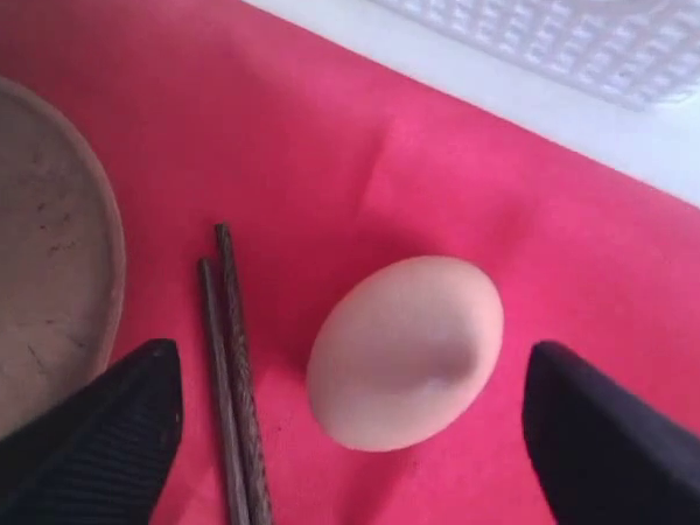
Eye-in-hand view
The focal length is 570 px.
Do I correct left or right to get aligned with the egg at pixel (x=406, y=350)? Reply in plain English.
For the egg at pixel (x=406, y=350), it's right.
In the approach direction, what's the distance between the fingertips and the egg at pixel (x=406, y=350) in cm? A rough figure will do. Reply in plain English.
2 cm.
